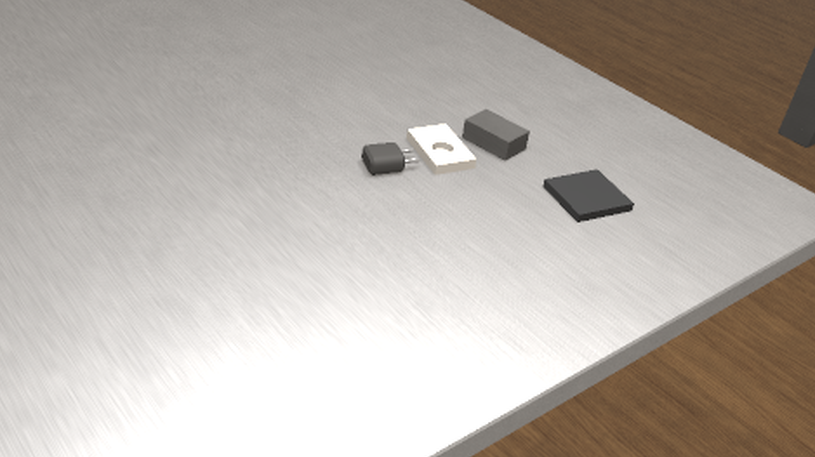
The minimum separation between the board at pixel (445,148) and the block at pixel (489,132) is 0.014 meters.
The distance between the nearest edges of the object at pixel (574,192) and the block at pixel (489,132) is 0.055 meters.
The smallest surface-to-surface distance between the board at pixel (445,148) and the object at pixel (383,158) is 0.010 meters.
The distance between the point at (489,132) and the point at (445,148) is 0.048 meters.
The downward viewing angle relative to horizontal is 36°.
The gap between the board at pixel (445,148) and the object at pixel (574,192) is 0.072 meters.
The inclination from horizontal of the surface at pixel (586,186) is 0°.
